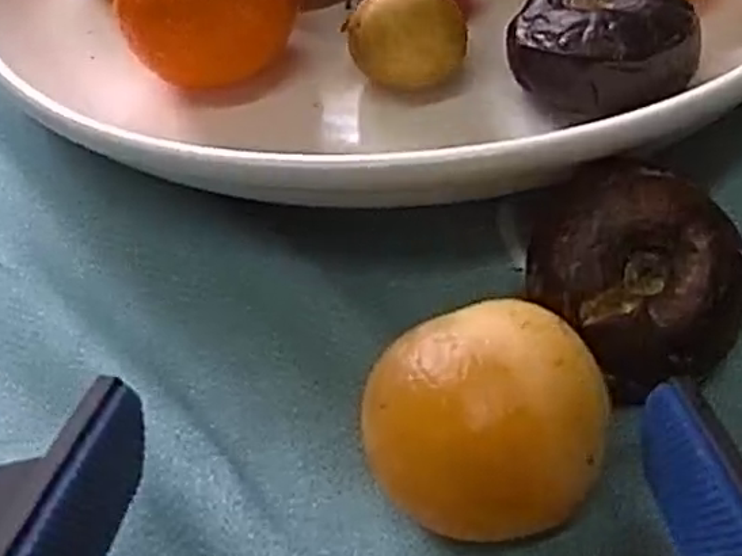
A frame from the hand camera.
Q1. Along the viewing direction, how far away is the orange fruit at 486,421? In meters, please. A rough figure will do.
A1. Around 0.11 meters.

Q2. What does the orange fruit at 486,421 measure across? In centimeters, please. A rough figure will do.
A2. Close to 4 centimeters.

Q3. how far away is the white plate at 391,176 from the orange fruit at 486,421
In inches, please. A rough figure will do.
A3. That's roughly 2 inches.

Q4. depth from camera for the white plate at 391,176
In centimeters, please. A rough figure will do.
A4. The depth is 14 centimeters.

